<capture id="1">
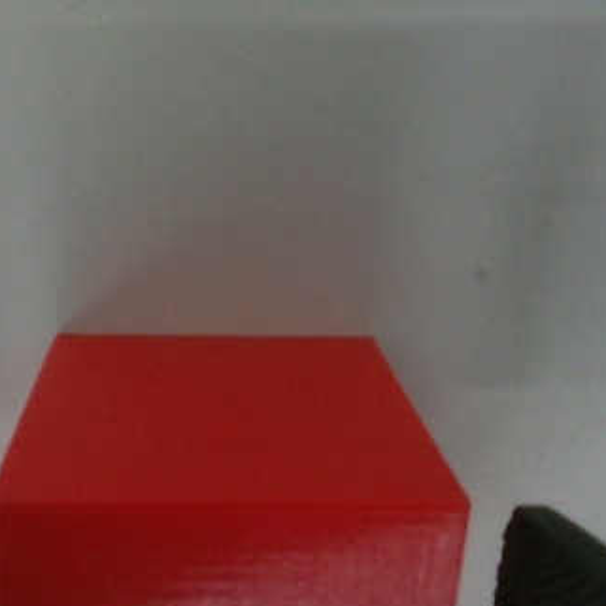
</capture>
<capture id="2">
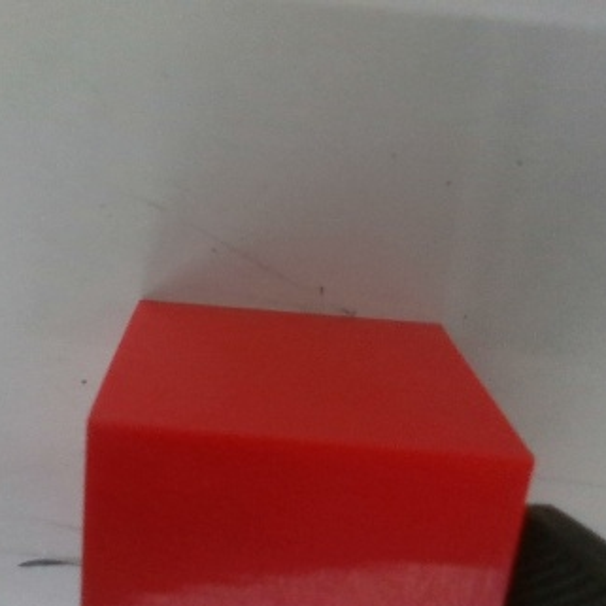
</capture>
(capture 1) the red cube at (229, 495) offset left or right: 2 mm to the left
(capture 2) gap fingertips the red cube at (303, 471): 24 mm
